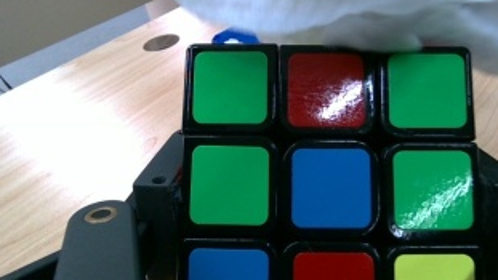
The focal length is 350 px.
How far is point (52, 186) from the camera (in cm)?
27.6
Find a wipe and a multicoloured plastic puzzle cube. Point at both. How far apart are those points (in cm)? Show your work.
Wipe: at (370, 0), depth ≈ 6.7 cm
Multicoloured plastic puzzle cube: at (330, 221), depth ≈ 7.2 cm
Gap in the image plane ≈ 4.4 cm
Depth gap = 7.2 - 6.7 = 0.5 cm
Distance = sqrt(gap in the image plane^2 + depth gap^2) = sqrt(4.4^2 + 0.5^2) = 4.4 cm
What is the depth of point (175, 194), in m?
0.07
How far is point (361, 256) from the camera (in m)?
0.07
